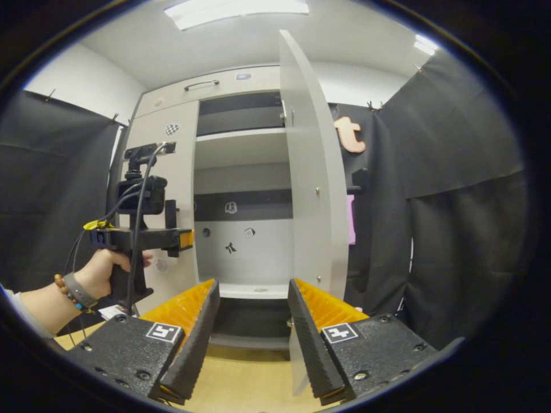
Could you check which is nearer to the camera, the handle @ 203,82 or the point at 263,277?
the handle @ 203,82
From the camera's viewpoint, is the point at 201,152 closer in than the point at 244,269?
yes
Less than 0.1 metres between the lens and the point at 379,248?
no
